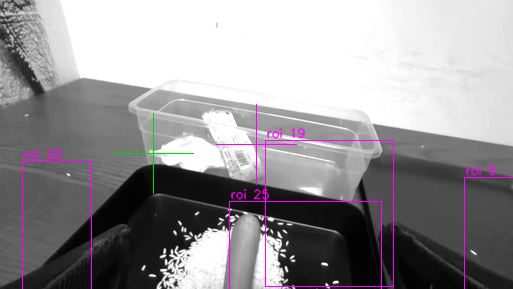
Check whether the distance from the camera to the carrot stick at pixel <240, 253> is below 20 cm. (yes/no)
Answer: no
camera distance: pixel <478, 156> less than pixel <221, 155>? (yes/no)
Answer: no
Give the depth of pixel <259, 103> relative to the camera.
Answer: about 42.7 cm
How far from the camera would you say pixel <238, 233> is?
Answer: about 26.3 cm
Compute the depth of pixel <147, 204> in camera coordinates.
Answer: about 32.2 cm
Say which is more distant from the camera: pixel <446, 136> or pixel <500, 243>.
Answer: pixel <446, 136>
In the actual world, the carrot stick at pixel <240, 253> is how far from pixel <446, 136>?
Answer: about 57.6 cm
